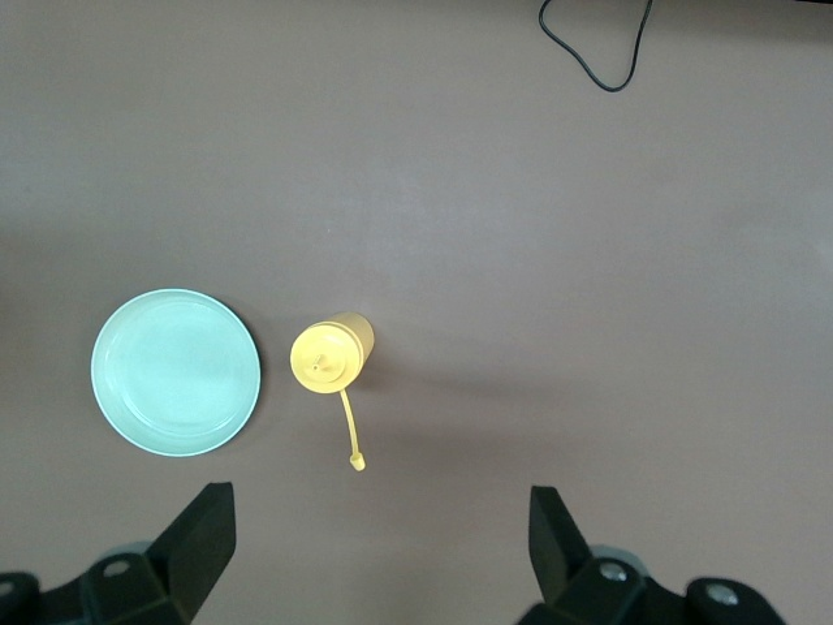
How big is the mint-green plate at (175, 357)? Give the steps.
True size ≈ 19.7 cm
Edge pixels: (91, 373), (259, 373)
Size in pixels = 259 − 91 = 168 px
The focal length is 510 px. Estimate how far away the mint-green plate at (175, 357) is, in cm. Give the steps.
Depth = focal length × true size ÷ size in pixels = 510 × 19.7 ÷ 168 = 59.8 cm
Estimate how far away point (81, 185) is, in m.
0.595
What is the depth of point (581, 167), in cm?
59.7
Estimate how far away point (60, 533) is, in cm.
62.4
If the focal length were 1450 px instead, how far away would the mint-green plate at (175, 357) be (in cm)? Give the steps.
Depth = focal length × true size ÷ size in pixels = 1450 × 19.7 ÷ 168 = 170.0 cm
